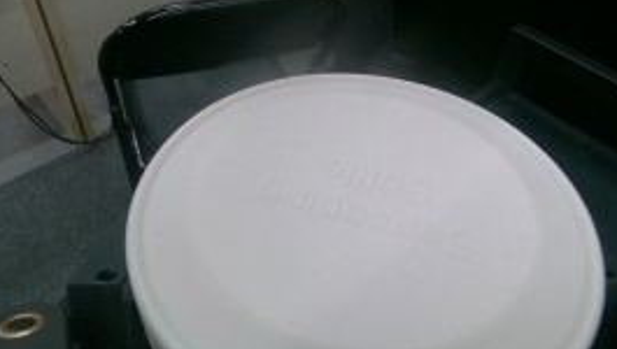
The camera is separated from the point at (x=490, y=201) by 80 mm.
The depth of the point at (x=194, y=280) is 69 mm.
The depth of the point at (x=140, y=54) is 827 mm.
From the camera's viewpoint, the farther of the point at (x=387, y=63) and the point at (x=243, y=261) is the point at (x=387, y=63).
Measured in 3D, the distance from the point at (x=490, y=201) to the point at (x=194, y=280) is 47 mm.
The distance between the lens and the point at (x=427, y=278) is 71 mm.
